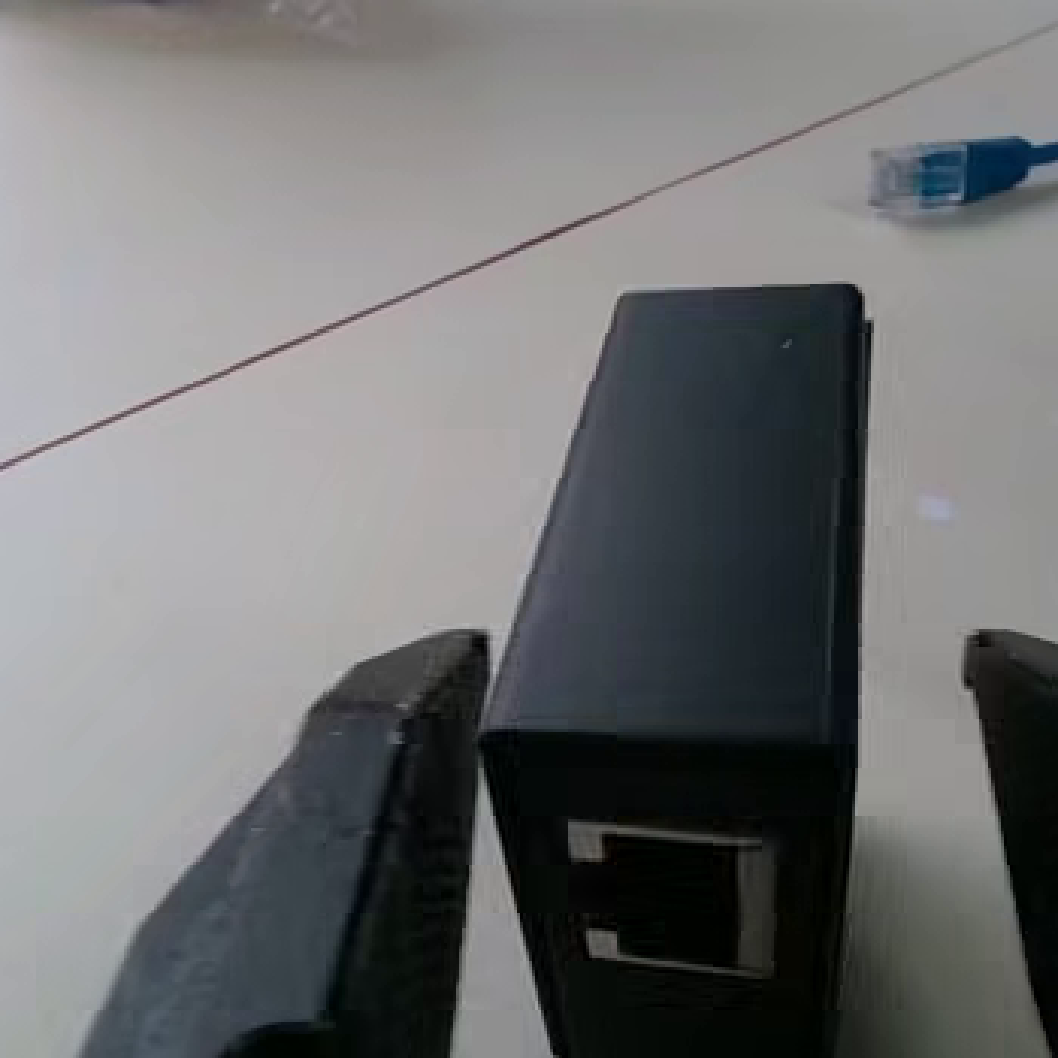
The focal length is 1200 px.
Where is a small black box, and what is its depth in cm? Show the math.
Location: (693, 760)
Opposite edges: (481, 736), (856, 748)
Size in pixels = sqrt((856 - 481)^2 + (748 - 736)^2) = 375 px
Physical size ≈ 2.4 cm
Distance from the camera = focal length * physical size / size in pixels = 1200 * 2.4 / 375 = 7.7 cm
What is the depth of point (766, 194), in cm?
30.2
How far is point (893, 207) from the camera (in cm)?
29.4
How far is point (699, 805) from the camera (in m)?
0.078
